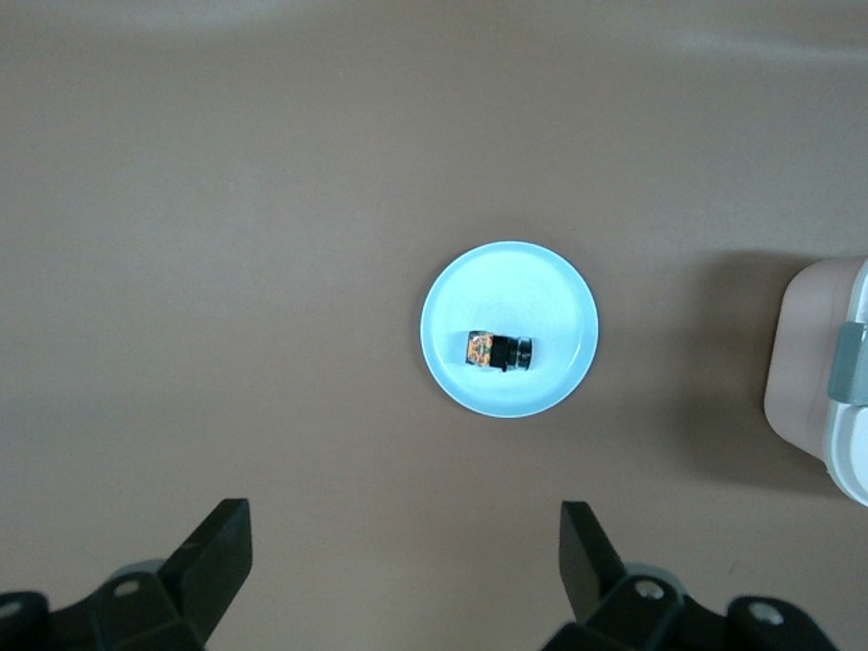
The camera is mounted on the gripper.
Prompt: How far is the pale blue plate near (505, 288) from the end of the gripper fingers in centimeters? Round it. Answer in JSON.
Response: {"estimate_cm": 42}

